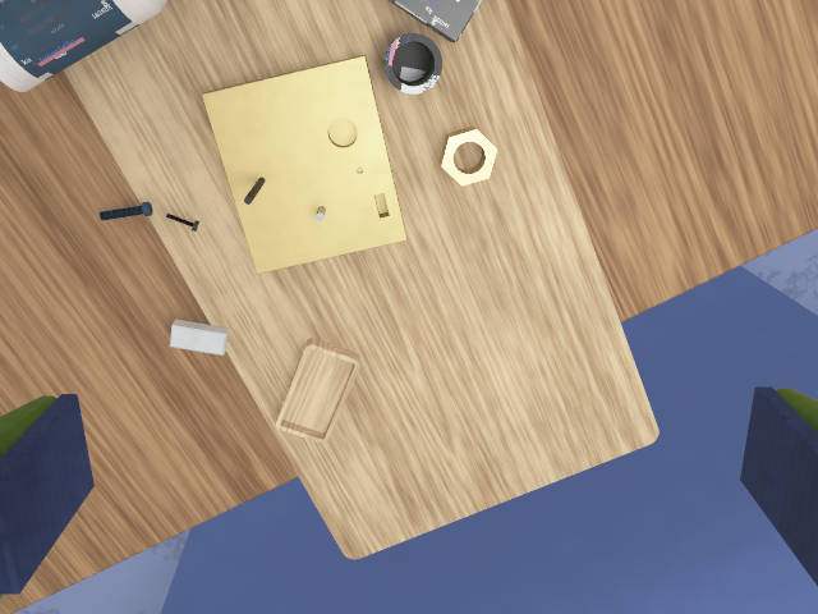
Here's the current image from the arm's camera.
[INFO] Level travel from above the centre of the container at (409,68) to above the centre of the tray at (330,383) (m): 0.235
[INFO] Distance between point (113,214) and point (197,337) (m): 0.097
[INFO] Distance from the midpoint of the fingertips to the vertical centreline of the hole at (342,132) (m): 0.026
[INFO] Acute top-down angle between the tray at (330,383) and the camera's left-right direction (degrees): 68
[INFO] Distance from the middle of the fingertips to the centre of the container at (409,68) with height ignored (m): 0.036
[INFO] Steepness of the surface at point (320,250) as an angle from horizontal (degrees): 0
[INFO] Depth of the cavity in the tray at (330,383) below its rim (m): 0.009
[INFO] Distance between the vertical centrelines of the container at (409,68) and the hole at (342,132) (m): 0.060
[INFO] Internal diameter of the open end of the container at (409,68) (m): 0.025
